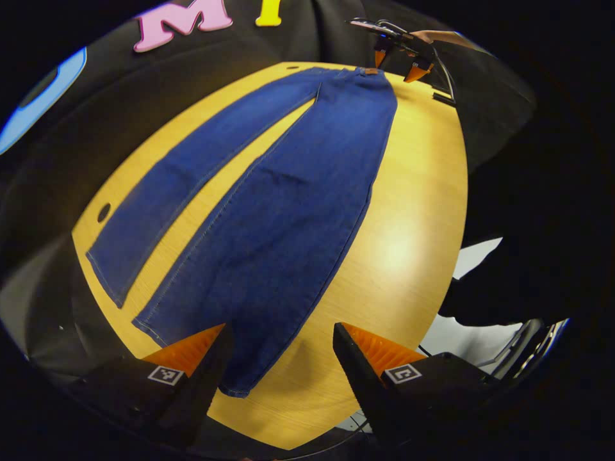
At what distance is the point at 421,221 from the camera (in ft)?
0.771

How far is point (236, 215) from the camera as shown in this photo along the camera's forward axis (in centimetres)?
24.3

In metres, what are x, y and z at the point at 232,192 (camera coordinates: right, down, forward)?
(-0.100, -0.059, 0.260)

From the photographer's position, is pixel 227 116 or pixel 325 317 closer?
pixel 325 317

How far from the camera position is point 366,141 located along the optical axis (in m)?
0.294

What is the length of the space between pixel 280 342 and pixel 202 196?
0.785 ft

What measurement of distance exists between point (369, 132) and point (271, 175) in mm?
192

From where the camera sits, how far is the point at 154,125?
1.179 feet

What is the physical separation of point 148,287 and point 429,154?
0.494m

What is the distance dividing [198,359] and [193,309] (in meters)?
0.141

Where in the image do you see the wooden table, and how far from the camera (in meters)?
(404,255), 0.218 meters

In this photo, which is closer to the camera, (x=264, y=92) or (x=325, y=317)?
(x=325, y=317)

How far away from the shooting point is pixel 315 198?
0.814ft

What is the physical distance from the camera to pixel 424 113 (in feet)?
1.124

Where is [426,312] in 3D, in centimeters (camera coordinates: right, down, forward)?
(13.9, 10.4, 18.9)

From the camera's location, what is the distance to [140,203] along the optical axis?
271mm

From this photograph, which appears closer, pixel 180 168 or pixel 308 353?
pixel 308 353

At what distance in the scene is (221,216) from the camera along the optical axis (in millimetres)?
245
